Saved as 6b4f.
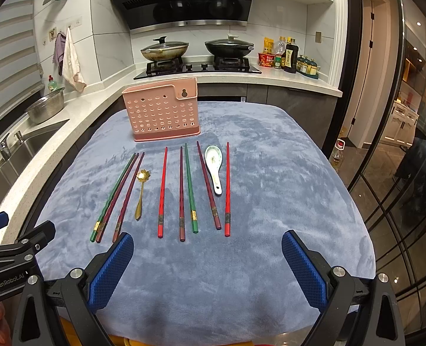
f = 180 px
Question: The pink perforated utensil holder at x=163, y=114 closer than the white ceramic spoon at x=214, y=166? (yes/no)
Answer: no

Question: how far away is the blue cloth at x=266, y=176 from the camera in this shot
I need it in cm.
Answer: 35.0 cm

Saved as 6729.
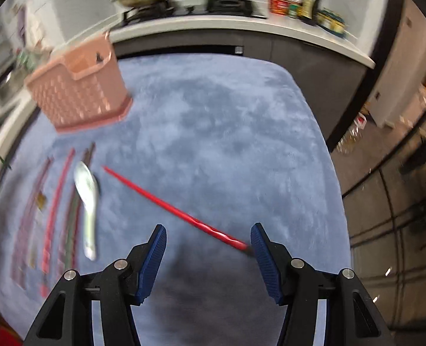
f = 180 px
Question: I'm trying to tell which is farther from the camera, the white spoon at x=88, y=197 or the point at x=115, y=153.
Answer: the point at x=115, y=153

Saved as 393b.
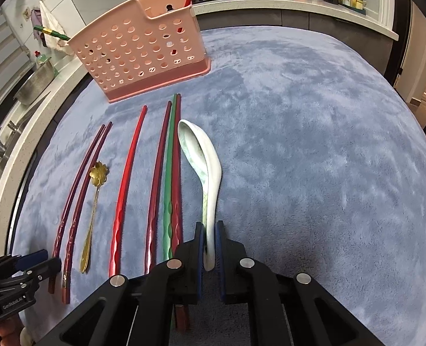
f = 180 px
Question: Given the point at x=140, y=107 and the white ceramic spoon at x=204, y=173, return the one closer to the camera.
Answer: the white ceramic spoon at x=204, y=173

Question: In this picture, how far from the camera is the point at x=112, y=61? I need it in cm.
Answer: 19.9 cm

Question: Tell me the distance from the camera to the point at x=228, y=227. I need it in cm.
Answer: 12.3 cm

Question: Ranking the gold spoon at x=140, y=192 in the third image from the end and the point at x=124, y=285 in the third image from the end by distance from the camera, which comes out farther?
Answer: the gold spoon at x=140, y=192 in the third image from the end

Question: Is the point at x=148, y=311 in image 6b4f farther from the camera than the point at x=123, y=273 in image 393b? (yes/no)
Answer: yes

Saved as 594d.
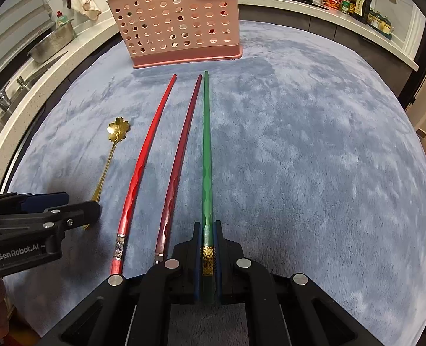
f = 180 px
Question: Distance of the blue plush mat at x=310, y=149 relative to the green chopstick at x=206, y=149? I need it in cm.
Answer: 9.0 cm

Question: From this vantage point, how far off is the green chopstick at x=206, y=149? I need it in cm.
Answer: 15.2 cm

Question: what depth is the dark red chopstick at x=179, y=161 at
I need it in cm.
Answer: 14.9 cm

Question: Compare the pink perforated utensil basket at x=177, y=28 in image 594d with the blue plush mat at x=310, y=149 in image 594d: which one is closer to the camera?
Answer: the blue plush mat

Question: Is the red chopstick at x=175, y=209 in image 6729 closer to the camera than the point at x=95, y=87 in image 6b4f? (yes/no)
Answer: yes

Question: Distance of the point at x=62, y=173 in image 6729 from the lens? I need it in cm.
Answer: 21.7 cm

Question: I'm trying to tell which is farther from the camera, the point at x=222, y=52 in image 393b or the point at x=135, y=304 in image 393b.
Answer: the point at x=222, y=52 in image 393b

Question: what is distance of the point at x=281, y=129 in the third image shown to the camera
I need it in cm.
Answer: 15.2 cm

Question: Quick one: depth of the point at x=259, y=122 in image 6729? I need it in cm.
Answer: 24.7 cm

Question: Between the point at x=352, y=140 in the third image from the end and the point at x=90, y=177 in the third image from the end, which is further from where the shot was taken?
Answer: the point at x=352, y=140 in the third image from the end

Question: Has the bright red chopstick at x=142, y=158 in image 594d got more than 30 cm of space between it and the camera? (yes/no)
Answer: no

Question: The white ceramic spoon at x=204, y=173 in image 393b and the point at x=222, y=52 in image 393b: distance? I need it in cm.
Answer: 23.5 cm

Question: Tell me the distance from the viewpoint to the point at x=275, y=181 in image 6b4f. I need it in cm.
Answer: 34.0 cm

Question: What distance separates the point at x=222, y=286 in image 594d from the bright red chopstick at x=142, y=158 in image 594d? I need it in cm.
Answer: 12.4 cm

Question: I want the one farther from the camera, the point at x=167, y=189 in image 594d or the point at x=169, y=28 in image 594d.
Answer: the point at x=169, y=28 in image 594d

